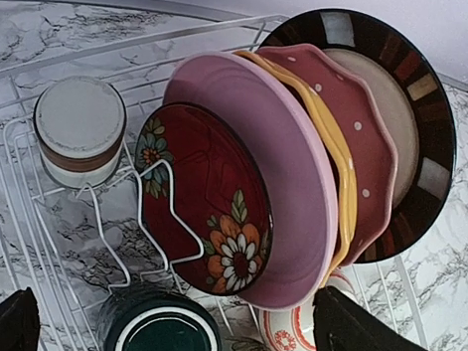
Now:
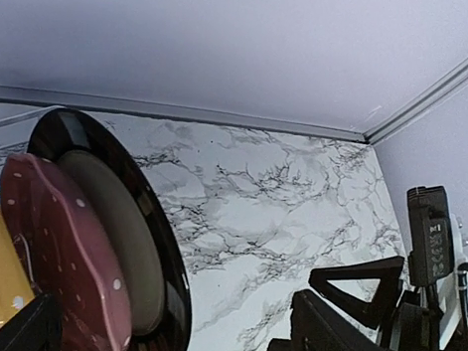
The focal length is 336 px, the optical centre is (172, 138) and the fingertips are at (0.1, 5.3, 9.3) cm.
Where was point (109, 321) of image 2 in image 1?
[393, 189]
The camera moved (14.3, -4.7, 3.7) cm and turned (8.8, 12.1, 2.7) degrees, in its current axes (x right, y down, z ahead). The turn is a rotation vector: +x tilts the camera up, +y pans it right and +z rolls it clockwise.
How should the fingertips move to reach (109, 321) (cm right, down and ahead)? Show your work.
Match in image 1: (393, 189)
Lens distortion: too large to triangulate
Estimated depth ≈ 17.3 cm
Right of the camera ≈ -3.6 cm
Down from the camera ≈ 10.6 cm
Offset = (right, down, depth) − fingertips = (-3.6, 10.6, 17.3) − (0.1, 5.3, 9.3) = (-3.7, 5.3, 8.0) cm
Would closing now pinch that exact spot? no
